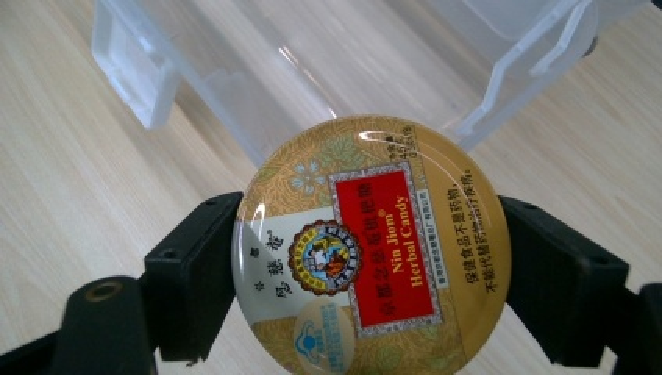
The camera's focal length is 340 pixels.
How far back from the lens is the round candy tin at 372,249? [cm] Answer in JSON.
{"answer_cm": 8}
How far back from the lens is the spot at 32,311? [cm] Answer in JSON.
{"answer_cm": 22}
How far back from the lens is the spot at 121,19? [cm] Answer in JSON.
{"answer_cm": 16}
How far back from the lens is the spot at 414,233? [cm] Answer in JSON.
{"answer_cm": 8}
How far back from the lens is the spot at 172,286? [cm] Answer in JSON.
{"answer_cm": 6}
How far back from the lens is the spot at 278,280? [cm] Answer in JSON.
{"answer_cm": 8}
